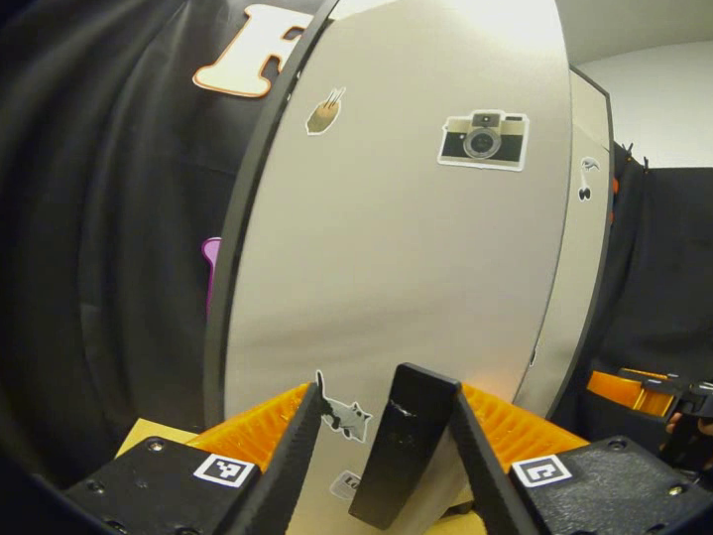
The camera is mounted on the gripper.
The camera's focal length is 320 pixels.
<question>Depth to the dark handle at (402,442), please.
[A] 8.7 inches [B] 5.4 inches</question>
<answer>[B]</answer>
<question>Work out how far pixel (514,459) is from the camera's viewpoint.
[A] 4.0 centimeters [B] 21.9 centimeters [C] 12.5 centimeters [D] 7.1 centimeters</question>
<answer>[D]</answer>
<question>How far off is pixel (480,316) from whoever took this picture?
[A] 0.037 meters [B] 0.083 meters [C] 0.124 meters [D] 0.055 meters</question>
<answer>[C]</answer>
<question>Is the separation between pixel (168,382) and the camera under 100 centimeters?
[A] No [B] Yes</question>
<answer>[B]</answer>
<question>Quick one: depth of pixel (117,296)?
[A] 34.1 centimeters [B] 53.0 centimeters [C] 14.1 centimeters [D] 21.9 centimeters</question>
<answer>[B]</answer>
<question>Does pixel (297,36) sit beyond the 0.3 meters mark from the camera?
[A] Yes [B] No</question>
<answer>[A]</answer>
